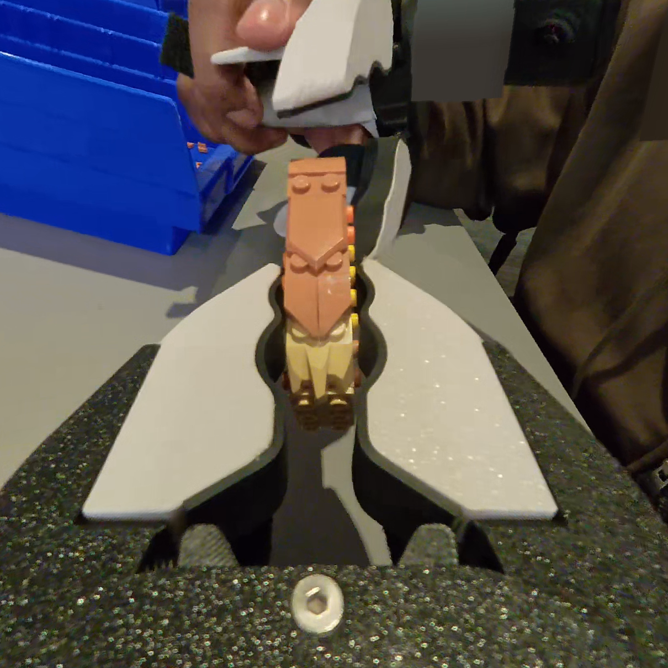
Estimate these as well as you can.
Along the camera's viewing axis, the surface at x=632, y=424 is twenty-five centimetres out.
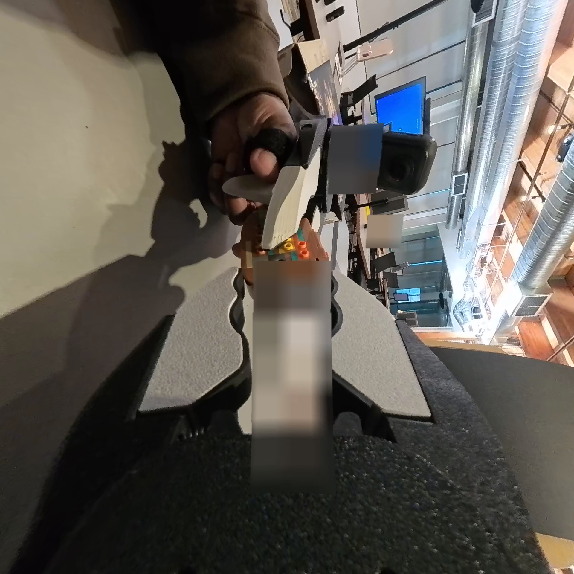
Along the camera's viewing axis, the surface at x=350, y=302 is ten centimetres out.
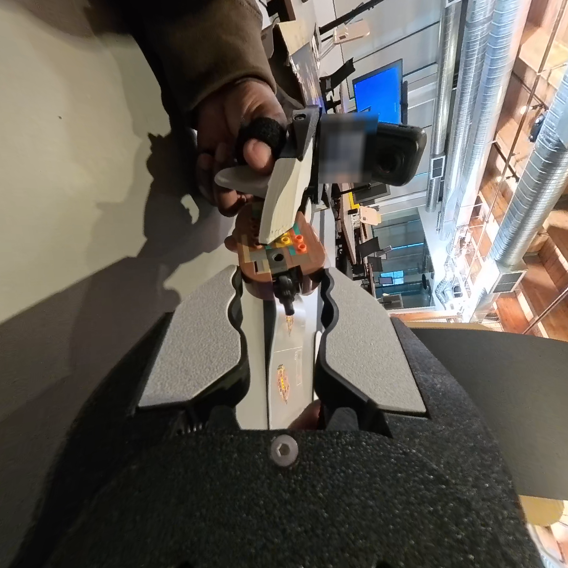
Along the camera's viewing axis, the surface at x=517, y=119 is three hundred seventy centimetres out.
